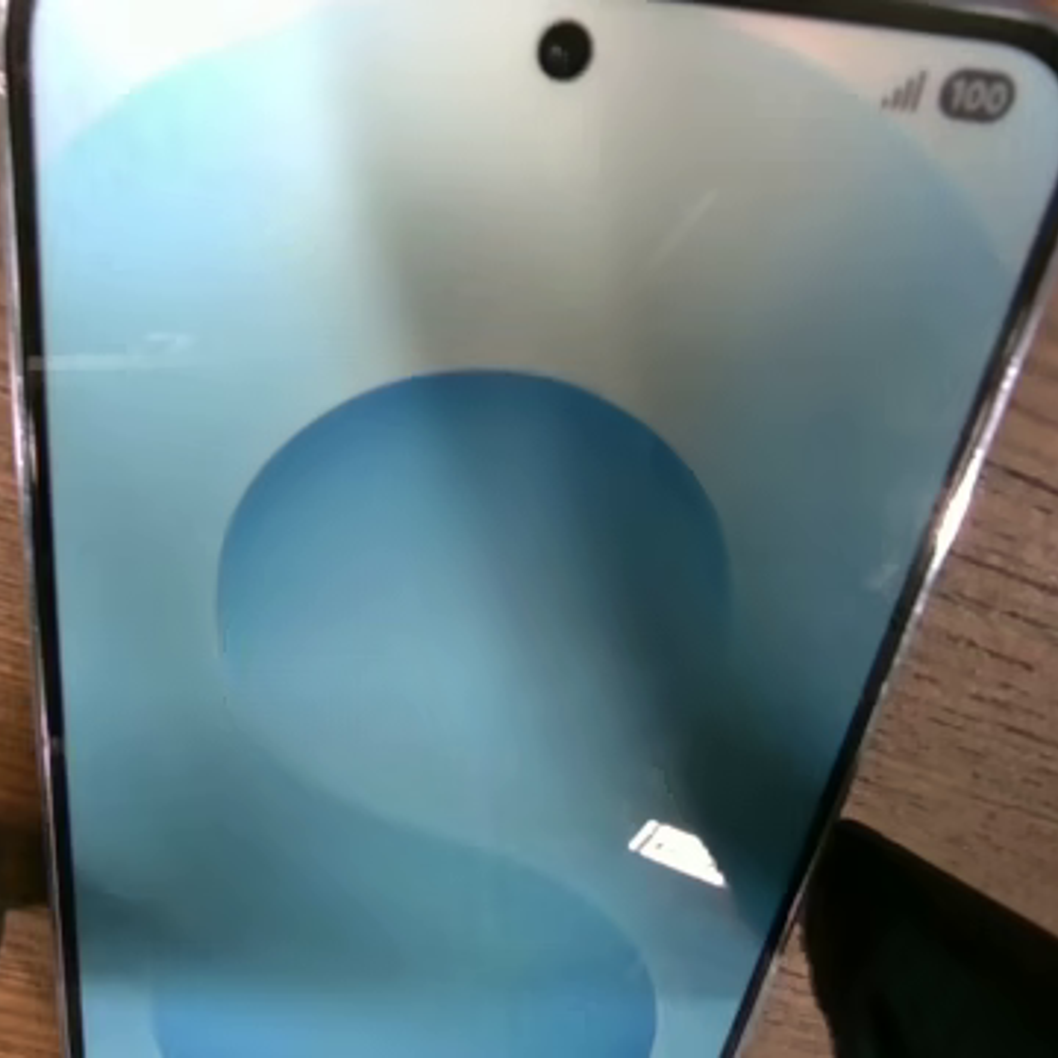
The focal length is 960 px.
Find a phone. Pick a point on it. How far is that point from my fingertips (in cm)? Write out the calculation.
Where the fingertips would meet: pixel (403, 869), depth: about 9.5 cm
Phone: pixel (524, 289), depth: about 6.9 cm
Forward = object depth - fingertip depth = 6.9 - 9.5 = -2.6 cm
Right of the fingertips: about 0.9 cm
Down from the fingertips: about -5.1 cm
Distance = sqrt(forward^2 + right^2 + down^2) = sqrt((-2.6)^2 + 0.9^2 + (-5.1)^2) = 5.8 cm
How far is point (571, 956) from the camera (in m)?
0.099
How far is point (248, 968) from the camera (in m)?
0.099
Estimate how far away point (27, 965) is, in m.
0.104
